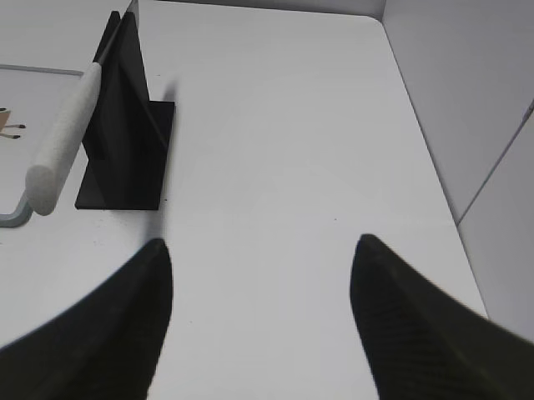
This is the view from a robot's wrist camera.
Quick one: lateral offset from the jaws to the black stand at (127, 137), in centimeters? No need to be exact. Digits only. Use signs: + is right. -13
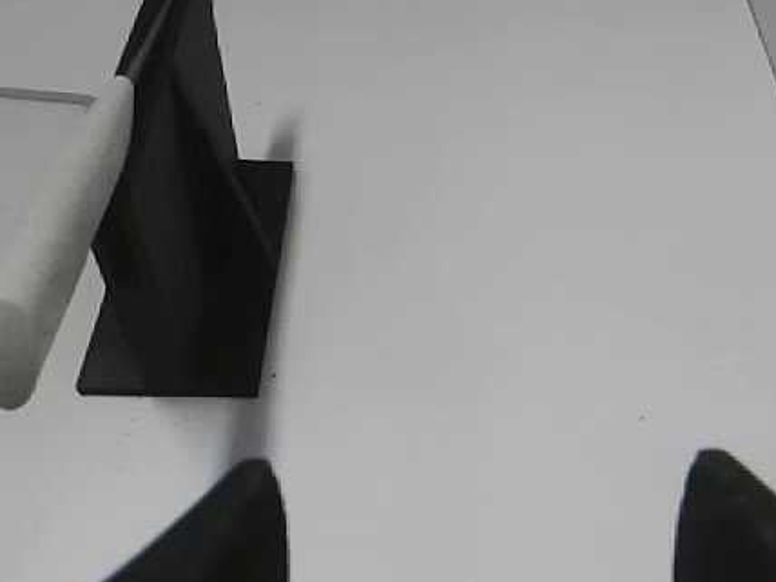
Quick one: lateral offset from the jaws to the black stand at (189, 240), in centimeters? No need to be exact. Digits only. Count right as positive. -13
